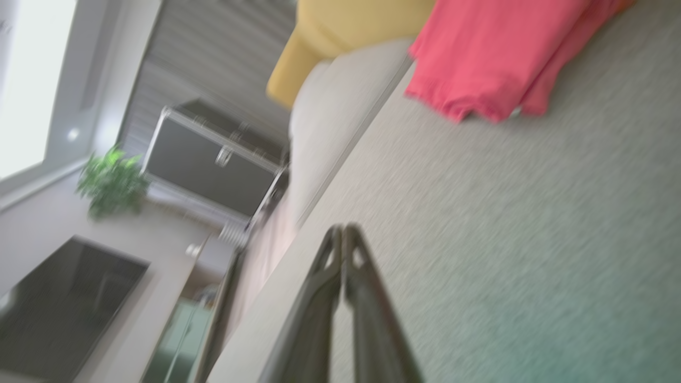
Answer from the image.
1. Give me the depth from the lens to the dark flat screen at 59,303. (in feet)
Its depth is about 6.2 ft.
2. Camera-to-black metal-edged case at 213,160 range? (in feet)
Looks like 8.3 ft.
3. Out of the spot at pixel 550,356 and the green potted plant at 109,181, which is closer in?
It's the spot at pixel 550,356.
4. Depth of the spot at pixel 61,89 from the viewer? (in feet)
I'd say 8.1 ft.
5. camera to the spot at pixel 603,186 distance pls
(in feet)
The spot at pixel 603,186 sits about 0.4 ft away.
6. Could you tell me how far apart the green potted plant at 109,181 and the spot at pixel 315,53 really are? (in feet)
My estimate is 8.2 ft.
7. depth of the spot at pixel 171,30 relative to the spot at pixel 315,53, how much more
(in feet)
Roughly 1.6 ft.
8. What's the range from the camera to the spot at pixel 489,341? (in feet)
About 0.4 ft.
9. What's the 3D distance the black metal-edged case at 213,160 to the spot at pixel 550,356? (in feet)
Estimated: 9.3 ft.
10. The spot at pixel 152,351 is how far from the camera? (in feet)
Its depth is about 6.0 ft.
